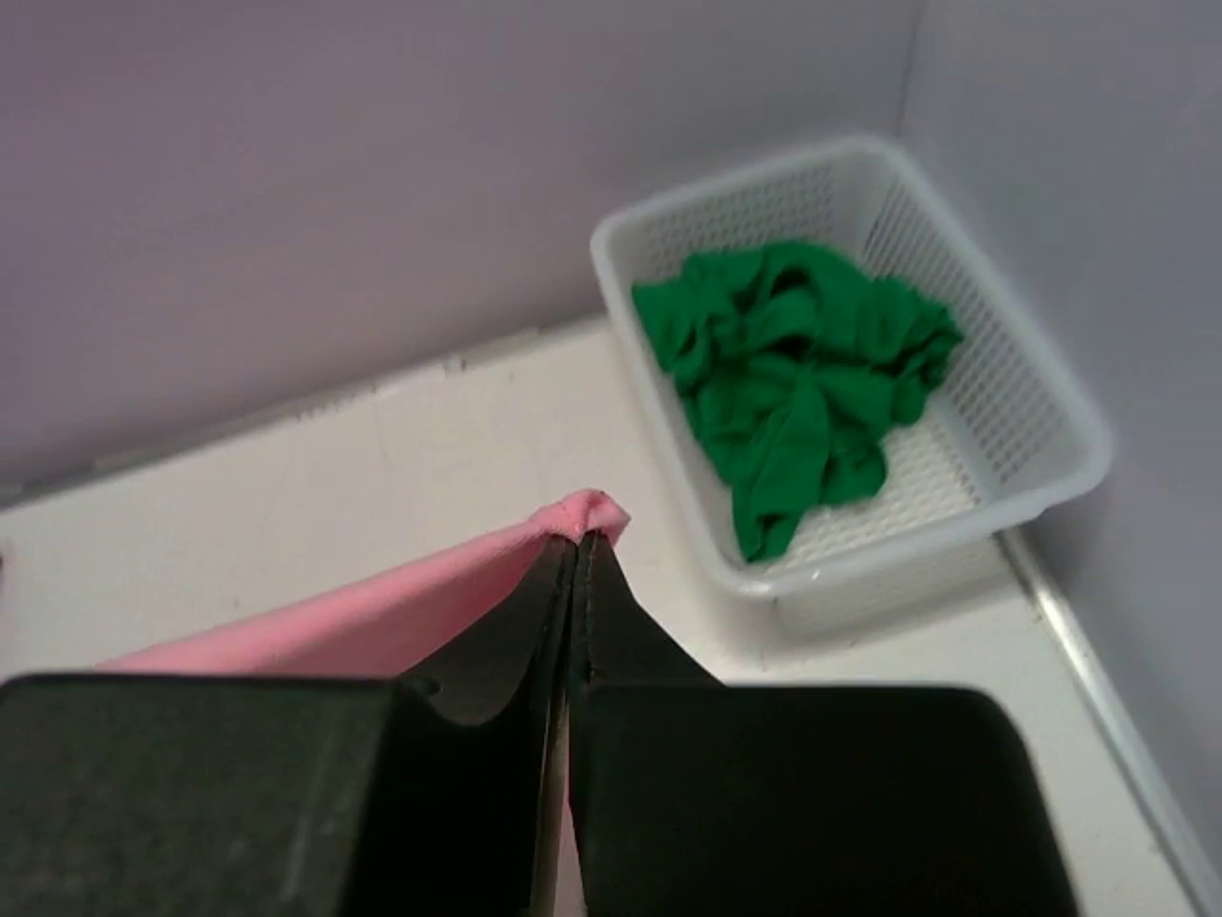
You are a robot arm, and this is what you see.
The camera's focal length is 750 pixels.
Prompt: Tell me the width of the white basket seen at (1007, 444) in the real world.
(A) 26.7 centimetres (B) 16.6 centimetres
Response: A

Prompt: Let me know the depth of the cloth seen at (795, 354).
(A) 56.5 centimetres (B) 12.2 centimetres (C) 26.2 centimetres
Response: A

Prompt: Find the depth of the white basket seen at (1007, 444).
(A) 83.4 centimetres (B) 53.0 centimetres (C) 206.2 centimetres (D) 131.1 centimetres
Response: B

